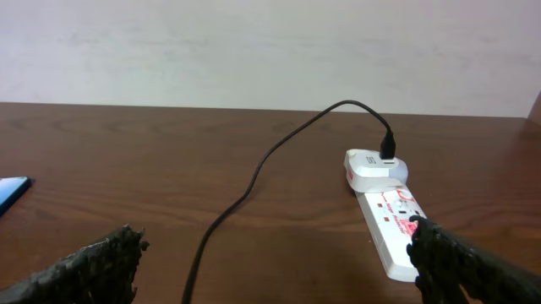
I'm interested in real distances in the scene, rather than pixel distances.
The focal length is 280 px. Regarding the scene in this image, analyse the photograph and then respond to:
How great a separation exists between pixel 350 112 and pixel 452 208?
1.000 feet

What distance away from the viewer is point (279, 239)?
30.6cm

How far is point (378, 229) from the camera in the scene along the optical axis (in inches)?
11.68

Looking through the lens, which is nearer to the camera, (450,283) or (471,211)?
(450,283)

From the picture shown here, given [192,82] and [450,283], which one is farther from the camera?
[192,82]

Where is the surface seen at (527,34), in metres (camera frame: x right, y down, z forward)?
(0.507, -0.228, 0.533)

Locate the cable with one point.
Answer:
(224, 215)

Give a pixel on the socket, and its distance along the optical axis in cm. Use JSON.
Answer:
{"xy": [384, 210], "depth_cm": 31.5}

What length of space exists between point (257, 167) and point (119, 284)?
329 mm

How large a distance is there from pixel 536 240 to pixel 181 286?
0.40 metres

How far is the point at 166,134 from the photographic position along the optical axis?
518 mm

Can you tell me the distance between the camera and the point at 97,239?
0.30m

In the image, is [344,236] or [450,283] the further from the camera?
[344,236]

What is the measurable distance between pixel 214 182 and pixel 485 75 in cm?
60.4

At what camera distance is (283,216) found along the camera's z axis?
0.34 meters

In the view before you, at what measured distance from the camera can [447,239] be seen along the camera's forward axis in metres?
0.08

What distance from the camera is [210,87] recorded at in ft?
1.98

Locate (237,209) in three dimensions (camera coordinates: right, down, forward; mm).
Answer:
(-39, 74, 347)

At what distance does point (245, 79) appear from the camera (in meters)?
0.59
